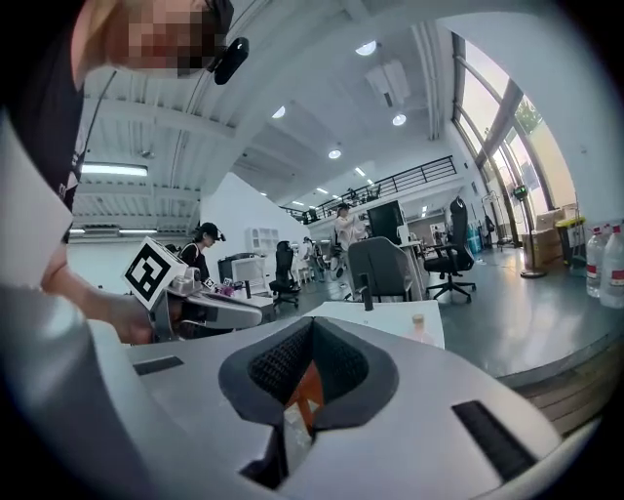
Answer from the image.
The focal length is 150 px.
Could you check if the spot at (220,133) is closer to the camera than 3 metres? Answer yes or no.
Yes.
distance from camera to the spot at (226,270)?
2.39 metres.
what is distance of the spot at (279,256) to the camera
2.34 metres.
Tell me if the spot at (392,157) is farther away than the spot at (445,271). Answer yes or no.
Yes.
